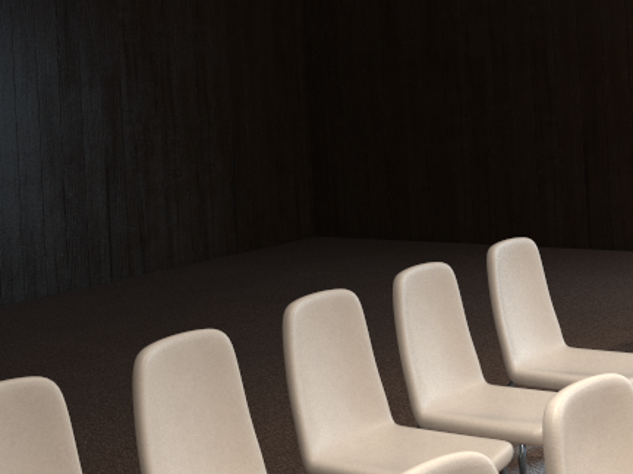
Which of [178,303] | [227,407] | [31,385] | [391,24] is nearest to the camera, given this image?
[31,385]

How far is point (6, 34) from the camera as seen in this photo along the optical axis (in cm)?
920

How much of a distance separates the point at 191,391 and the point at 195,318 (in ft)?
16.7

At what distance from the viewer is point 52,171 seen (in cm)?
962

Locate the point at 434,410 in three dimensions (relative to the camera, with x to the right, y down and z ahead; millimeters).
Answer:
(369, 534, 4153)

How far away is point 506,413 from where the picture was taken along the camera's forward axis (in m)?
4.16

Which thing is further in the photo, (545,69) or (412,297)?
(545,69)

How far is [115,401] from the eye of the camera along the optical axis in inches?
253

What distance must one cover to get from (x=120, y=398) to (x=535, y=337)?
243cm

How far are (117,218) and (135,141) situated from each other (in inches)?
25.1

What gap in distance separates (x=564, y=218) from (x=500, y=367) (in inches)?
164

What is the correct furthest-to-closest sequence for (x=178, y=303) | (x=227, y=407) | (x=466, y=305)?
(x=178, y=303), (x=466, y=305), (x=227, y=407)

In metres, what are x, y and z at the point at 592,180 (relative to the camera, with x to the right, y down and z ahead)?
(2.23, -0.46, 10.44)

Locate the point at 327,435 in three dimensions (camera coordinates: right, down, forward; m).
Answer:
(0.03, 0.56, 3.82)

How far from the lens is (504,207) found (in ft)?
36.0

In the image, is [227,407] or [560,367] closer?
[227,407]

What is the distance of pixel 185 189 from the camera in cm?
1079

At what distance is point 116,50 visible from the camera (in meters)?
10.1

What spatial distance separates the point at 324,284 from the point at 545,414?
6965mm

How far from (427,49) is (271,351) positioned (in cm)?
465

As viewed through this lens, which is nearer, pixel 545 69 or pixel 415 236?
pixel 545 69

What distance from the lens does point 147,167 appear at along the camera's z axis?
10.4m

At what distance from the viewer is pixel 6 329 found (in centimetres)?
840
